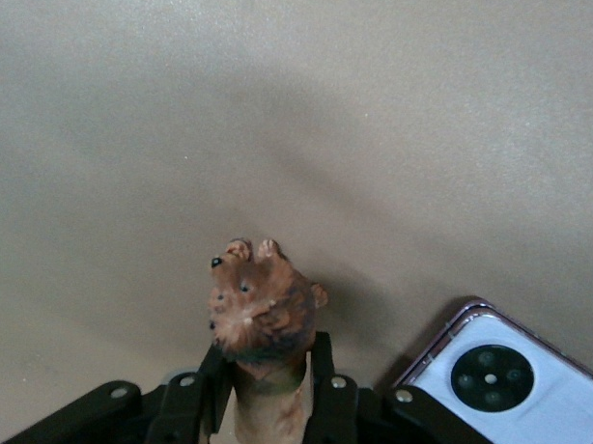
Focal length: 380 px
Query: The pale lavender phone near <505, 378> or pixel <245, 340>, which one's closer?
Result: pixel <245, 340>
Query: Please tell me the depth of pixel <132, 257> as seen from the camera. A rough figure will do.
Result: 19 cm
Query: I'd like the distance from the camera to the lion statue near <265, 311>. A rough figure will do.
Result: 10 cm
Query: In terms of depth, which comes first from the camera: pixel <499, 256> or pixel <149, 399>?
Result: pixel <149, 399>
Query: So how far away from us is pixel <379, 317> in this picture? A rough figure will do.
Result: 17 cm
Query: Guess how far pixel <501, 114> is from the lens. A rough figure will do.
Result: 14 cm
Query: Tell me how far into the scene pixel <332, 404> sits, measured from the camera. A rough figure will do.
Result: 10 cm
